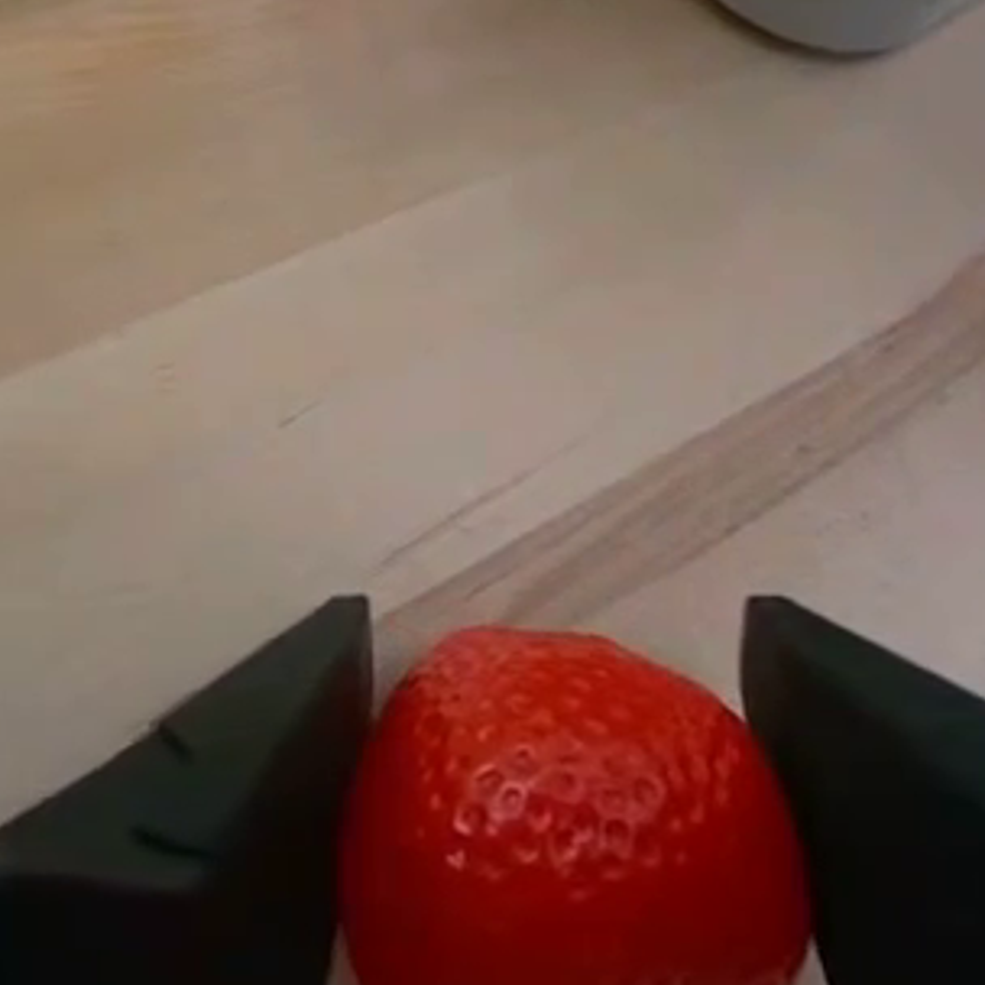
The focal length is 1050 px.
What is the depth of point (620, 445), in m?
0.127
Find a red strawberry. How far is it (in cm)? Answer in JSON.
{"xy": [571, 847], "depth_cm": 8.0}
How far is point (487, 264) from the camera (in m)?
0.133
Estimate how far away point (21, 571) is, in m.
0.108
